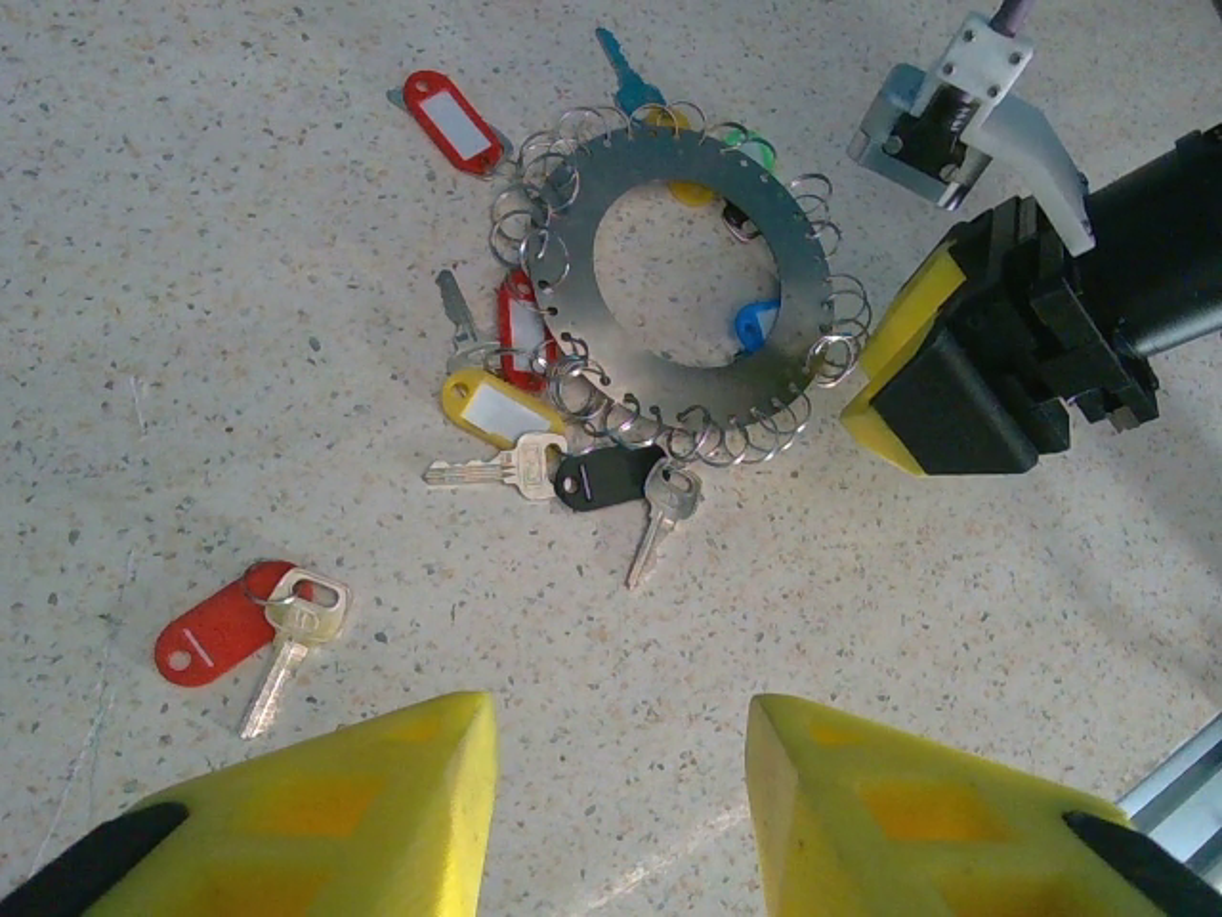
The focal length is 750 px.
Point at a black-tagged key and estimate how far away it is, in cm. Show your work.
Pixel: (608, 478)
Edges: (553, 487), (651, 469)
Size in pixels = √((651 − 553)² + (487 − 469)²) = 100 px
True size ≈ 3.9 cm
Depth = focal length × true size / size in pixels = 750 × 3.9 / 100 = 29.2 cm
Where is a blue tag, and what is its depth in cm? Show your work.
Pixel: (758, 325)
Edges: (757, 302), (757, 350)
Size in pixels = 350 − 302 = 48 px
True size ≈ 2.1 cm
Depth = focal length × true size / size in pixels = 750 × 2.1 / 48 = 32.8 cm
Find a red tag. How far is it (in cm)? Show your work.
Pixel: (449, 119)
Edges: (411, 75), (491, 169)
Size in pixels = √((491 − 411)² + (169 − 75)²) = 123 px
True size ≈ 5.0 cm
Depth = focal length × true size / size in pixels = 750 × 5.0 / 123 = 30.5 cm
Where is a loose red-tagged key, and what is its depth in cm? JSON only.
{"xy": [249, 631], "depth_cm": 23.1}
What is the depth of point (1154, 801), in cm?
33.6
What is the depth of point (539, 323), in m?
0.29
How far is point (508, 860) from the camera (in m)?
0.24
